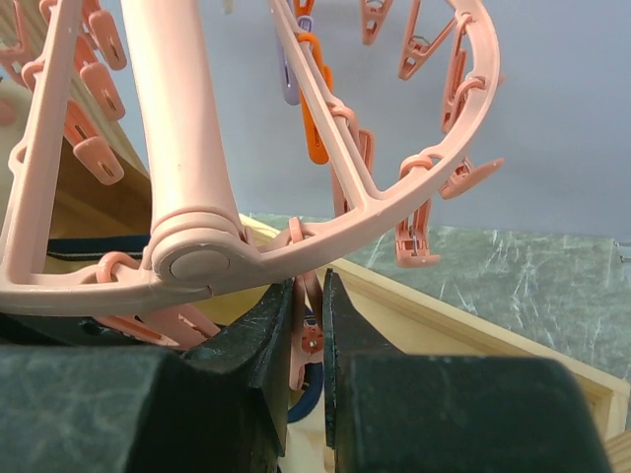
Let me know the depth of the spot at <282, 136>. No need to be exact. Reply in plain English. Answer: Around 21 inches.
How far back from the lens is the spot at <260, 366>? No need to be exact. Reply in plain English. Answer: That's 3 inches.
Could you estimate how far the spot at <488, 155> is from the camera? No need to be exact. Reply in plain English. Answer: Estimated at 20 inches.
